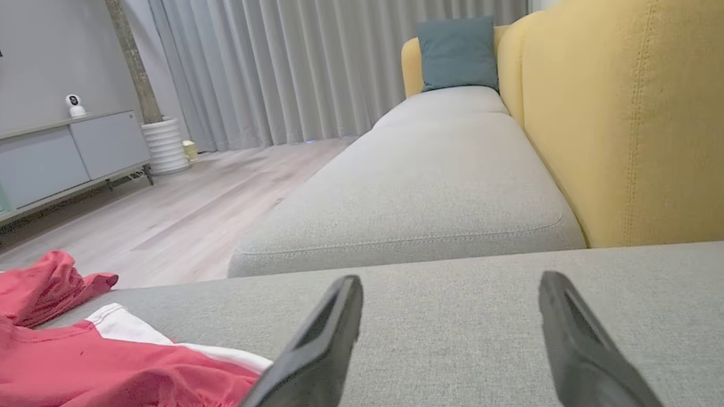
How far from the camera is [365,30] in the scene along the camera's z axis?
3.705m

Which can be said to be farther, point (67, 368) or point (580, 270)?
point (580, 270)

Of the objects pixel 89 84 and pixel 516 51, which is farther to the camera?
pixel 89 84

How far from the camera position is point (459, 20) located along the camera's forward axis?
2720 millimetres

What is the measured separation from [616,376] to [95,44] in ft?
13.151

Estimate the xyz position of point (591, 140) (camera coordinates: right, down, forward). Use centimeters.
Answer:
(32.2, -9.2, 58.6)

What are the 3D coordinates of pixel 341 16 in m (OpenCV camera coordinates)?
(-0.143, -1.465, 3.715)

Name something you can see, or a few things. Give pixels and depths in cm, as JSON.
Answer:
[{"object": "yellow backrest", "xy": [703, 83], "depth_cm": 42.9}, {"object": "garment", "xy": [69, 394], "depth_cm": 27.0}]

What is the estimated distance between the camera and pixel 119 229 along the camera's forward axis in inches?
90.40

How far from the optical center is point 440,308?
345 millimetres

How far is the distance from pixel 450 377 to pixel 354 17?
377.0cm

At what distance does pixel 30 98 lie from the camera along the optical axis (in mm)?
2935

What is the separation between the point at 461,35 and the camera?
8.766 ft

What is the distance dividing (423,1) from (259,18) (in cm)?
131.8

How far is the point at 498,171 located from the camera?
2.581 ft

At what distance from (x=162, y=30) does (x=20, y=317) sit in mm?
4099

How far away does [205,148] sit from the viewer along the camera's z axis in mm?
4314

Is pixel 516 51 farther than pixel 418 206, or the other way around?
pixel 516 51
